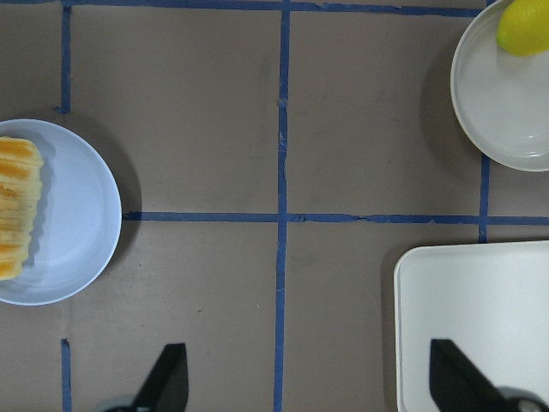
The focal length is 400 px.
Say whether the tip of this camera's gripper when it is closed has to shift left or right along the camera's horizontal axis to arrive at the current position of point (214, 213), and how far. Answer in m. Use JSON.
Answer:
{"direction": "left", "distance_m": 0.084}

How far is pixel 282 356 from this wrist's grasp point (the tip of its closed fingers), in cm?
33.3

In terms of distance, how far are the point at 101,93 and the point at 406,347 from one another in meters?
0.46

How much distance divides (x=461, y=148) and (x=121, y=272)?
0.42 m

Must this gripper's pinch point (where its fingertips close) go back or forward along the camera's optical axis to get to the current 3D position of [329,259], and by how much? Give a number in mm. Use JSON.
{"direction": "forward", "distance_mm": 307}

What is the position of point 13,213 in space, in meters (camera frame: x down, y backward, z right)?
(0.008, -0.416, -0.276)

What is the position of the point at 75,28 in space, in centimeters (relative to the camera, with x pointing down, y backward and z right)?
(-19.9, -44.5, -22.5)

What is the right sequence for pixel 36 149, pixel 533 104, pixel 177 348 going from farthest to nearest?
pixel 533 104 → pixel 36 149 → pixel 177 348

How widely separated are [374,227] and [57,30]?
42.4cm

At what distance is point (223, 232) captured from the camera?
0.46 metres

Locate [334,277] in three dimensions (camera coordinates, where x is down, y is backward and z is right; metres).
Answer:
(0.084, -0.468, 0.068)

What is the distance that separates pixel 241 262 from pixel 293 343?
11.5cm

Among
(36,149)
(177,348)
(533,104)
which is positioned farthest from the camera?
(533,104)

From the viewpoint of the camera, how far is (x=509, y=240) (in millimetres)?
473

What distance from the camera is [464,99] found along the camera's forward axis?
454 mm

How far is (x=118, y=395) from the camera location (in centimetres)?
46.7

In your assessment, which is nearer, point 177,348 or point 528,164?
point 177,348

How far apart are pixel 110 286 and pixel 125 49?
10.64 inches

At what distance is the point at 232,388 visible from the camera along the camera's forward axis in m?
0.47

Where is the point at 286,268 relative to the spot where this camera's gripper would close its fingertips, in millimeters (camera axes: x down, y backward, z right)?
(15, -306, 0)

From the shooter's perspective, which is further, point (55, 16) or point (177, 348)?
point (55, 16)

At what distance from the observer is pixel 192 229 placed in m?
0.46

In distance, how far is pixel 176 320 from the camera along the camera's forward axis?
46.5 centimetres

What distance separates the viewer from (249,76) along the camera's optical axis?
1.490ft

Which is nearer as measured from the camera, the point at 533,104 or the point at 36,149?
the point at 36,149

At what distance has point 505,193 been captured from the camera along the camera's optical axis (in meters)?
0.47

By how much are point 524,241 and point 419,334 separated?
0.543ft
